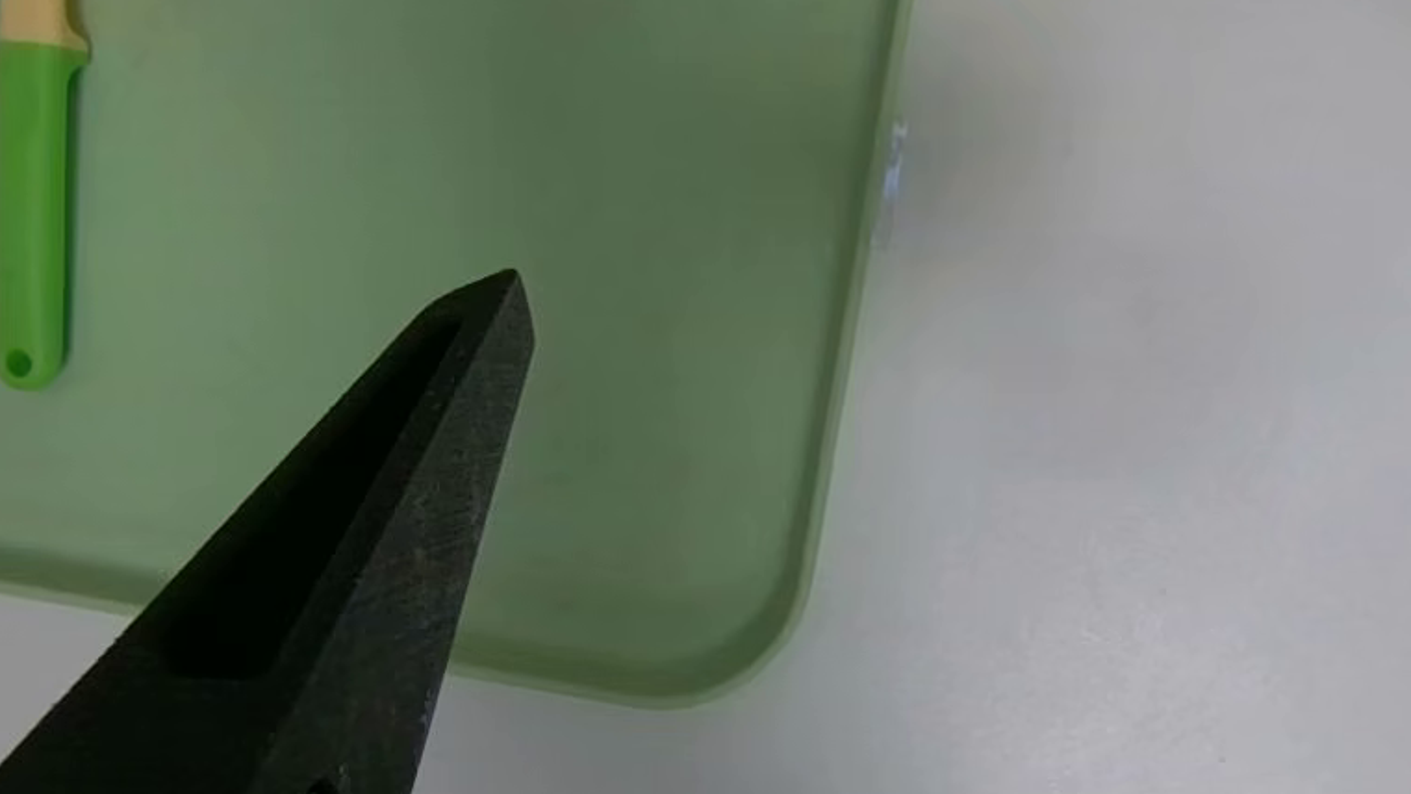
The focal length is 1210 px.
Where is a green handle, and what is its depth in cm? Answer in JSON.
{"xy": [34, 86], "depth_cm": 26.3}
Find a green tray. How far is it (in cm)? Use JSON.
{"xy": [520, 65], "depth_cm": 27.6}
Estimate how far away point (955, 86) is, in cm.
27.8
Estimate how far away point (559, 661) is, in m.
0.280
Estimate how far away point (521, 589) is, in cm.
28.0
